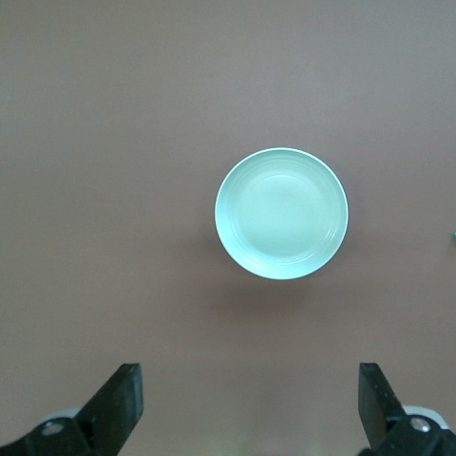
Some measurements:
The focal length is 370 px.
[INFO] the green plate at (x=281, y=208) width estimate: 0.20 m.
[INFO] the green plate at (x=281, y=208) camera distance: 0.56 m.
